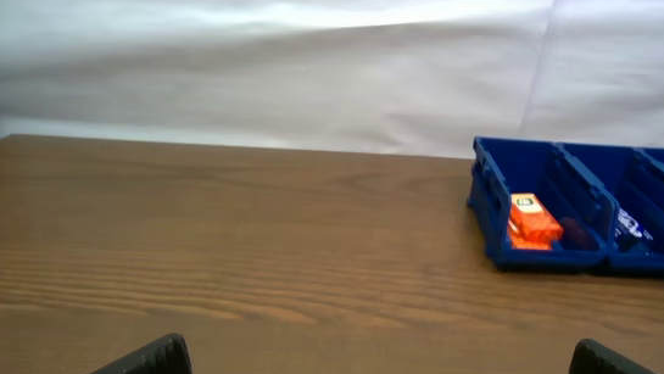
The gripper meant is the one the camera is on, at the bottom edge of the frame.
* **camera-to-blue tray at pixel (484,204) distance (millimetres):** 429
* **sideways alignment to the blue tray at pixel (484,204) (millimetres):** 101 right
